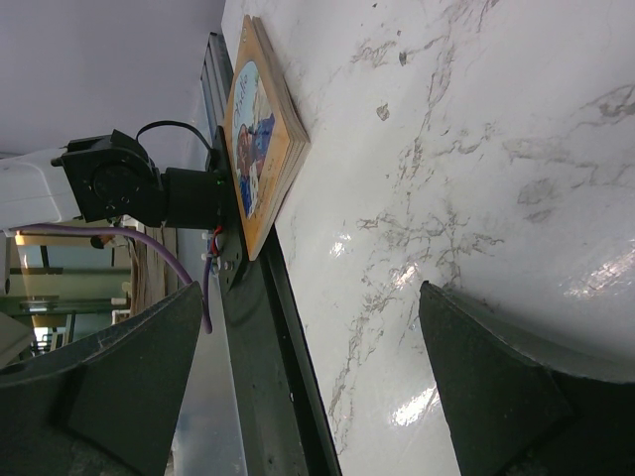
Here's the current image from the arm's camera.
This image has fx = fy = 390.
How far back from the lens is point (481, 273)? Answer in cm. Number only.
13.3

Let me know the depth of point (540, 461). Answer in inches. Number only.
2.9

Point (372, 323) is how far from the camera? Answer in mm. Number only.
188

